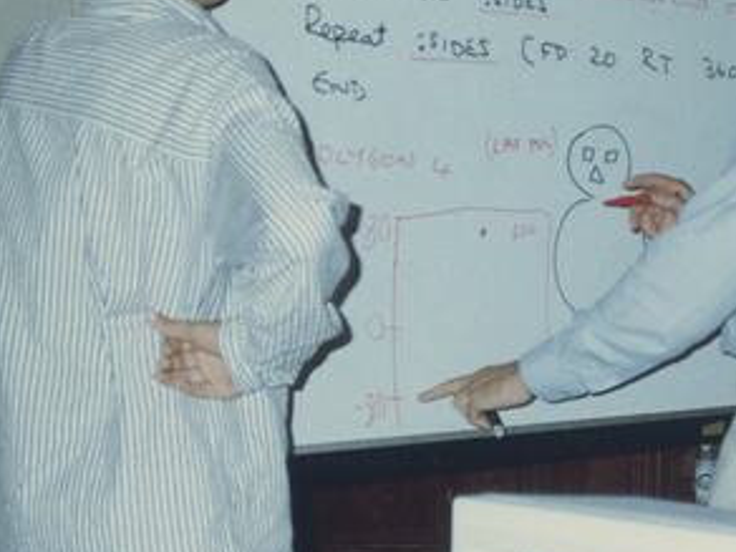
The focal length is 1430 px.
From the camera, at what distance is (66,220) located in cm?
156

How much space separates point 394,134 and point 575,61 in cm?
33

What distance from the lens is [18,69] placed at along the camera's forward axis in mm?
1642

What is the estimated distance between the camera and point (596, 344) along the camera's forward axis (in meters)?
1.78

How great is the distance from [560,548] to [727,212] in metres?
0.76

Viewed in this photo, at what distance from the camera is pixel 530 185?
2.17m

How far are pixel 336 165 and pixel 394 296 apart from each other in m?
0.21

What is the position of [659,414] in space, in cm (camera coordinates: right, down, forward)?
(47, 23, 230)

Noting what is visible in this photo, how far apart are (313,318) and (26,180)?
0.34m

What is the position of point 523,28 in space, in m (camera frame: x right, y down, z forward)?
(0.23, -0.37, 2.14)

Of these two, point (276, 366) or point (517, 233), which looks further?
point (517, 233)

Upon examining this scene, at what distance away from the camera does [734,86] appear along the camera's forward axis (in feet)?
7.71

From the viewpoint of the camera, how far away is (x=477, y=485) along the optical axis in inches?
133

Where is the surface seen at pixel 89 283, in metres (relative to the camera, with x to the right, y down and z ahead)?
(-0.29, 0.01, 1.57)

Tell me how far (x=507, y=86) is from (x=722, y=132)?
0.44m

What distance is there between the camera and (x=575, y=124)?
220 centimetres

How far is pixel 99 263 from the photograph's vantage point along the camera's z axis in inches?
61.7

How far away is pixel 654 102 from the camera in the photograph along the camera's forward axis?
7.45 ft

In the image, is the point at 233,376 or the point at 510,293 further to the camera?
the point at 510,293

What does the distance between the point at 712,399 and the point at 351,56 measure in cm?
85
